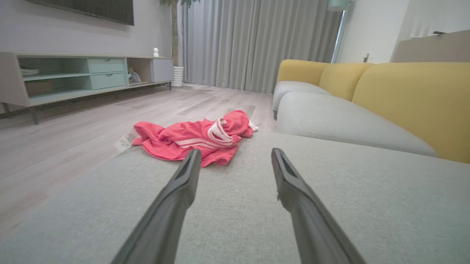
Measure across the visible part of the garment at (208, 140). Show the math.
Physical size ~ 25.1 cm
Edge pixels: (143, 148), (252, 135)
Apparent size = sqrt((252 - 143)**2 + (148 - 135)**2) = 110 px
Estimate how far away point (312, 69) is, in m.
2.60
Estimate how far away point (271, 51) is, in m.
3.38
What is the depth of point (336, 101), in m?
1.23
